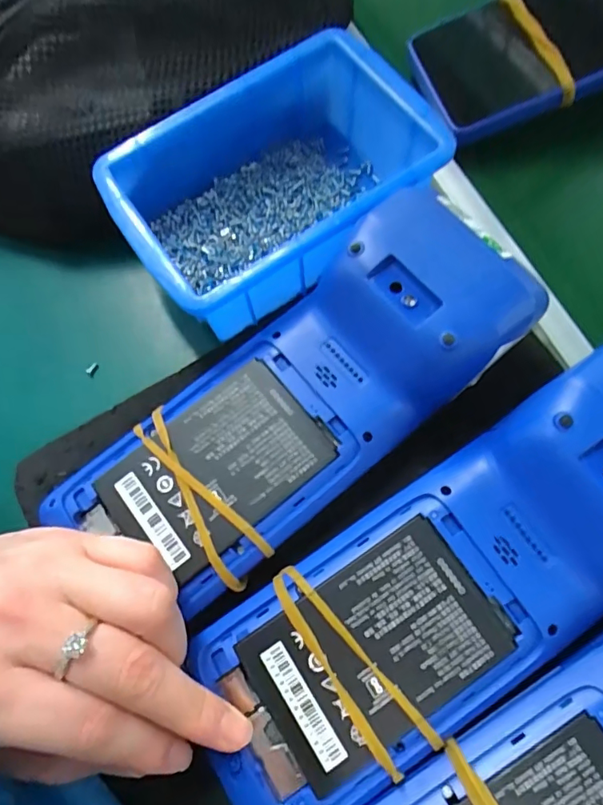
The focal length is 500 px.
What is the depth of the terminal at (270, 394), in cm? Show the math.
Edge pixels: (53, 523), (434, 190)
Real size ≈ 21.5 cm
Apparent size = √((434 - 53)² + (523 - 190)²) = 506 px
Depth = focal length · real size / apparent size = 500 · 21.5 / 506 = 21.2 cm
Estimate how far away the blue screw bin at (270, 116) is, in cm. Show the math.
Edge pixels: (145, 268), (414, 88)
Real size ≈ 16.2 cm
Apparent size = √((414 - 145)² + (268 - 88)²) = 324 px
Depth = focal length · real size / apparent size = 500 · 16.2 / 324 = 25.0 cm
